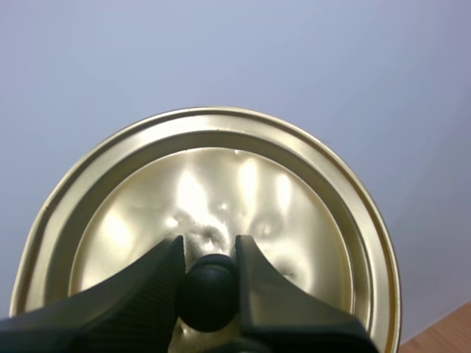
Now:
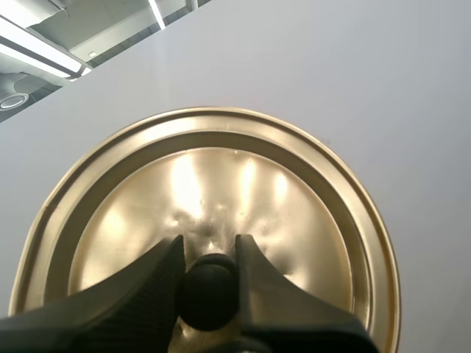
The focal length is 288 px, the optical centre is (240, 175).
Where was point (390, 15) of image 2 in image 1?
out of view
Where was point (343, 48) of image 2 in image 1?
out of view
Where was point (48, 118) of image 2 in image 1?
out of view
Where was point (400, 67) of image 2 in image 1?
out of view
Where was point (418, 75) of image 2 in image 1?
out of view
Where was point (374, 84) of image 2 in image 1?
out of view
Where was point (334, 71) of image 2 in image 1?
out of view
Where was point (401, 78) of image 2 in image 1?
out of view
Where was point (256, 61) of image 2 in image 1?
out of view
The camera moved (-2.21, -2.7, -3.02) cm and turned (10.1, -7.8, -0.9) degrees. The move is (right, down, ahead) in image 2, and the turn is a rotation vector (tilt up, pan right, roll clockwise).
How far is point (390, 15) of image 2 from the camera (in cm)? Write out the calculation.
Match in image 1: out of view, so can't triangulate
Estimated depth ≈ 34.5 cm
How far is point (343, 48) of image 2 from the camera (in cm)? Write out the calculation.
Match in image 1: out of view, so can't triangulate
Estimated depth ≈ 33.3 cm
